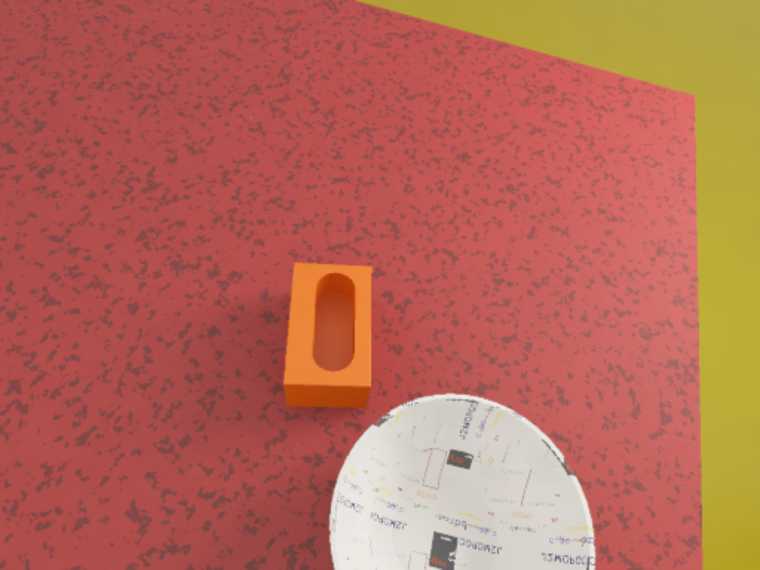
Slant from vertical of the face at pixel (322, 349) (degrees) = 90
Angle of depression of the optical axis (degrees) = 59
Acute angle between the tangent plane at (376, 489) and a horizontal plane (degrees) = 47
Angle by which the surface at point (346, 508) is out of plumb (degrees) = 28
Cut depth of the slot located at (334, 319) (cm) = 3.0
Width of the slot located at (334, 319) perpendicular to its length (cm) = 3.1
